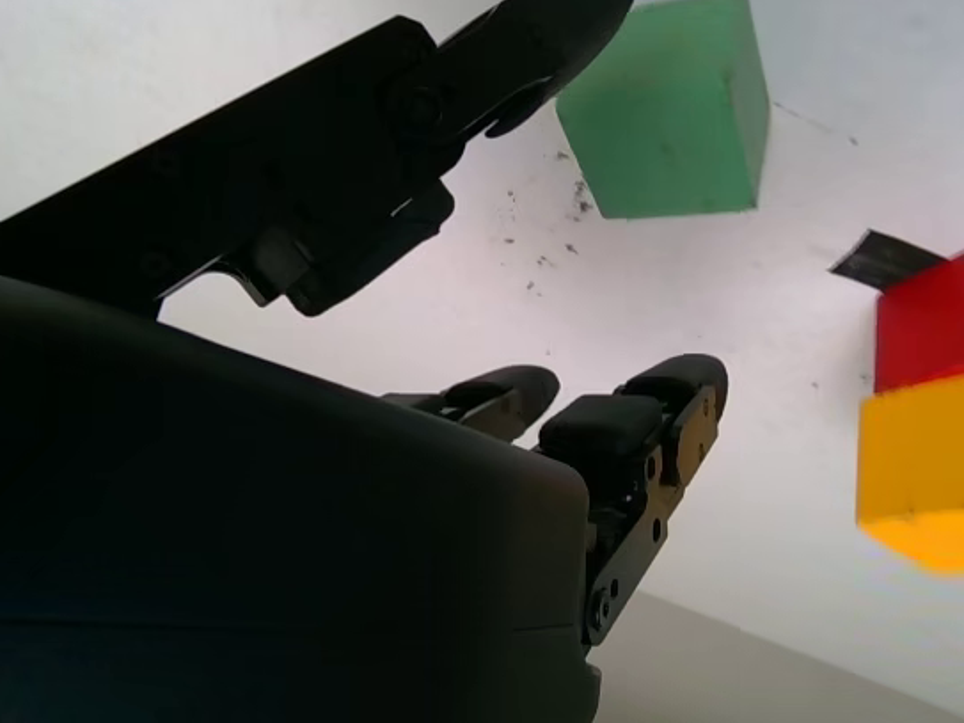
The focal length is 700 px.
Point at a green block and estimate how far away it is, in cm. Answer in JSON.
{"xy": [670, 100], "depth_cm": 18.5}
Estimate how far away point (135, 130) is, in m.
0.363
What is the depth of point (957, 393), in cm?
22.8
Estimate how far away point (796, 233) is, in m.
0.272
